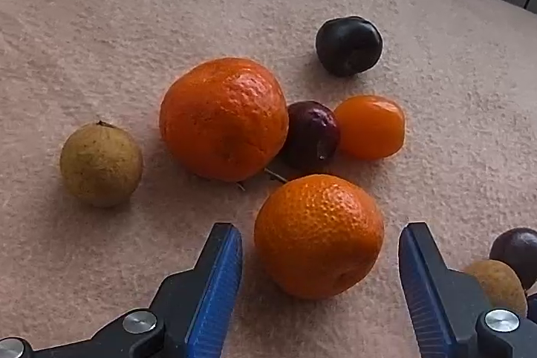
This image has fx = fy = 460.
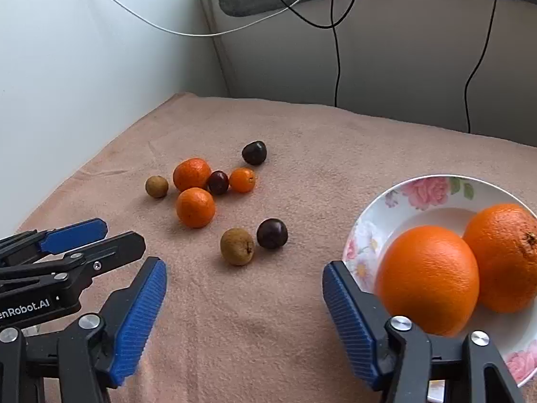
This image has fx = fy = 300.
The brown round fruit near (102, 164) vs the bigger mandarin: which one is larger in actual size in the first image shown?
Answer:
the bigger mandarin
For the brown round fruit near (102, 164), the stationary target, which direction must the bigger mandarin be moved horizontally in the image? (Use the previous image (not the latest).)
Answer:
left
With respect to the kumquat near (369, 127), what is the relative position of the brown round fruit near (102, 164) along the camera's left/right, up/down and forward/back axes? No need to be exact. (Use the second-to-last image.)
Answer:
left: 3 inches / down: 0 inches / back: 2 inches
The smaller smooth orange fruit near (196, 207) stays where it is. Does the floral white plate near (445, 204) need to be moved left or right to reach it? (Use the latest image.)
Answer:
left
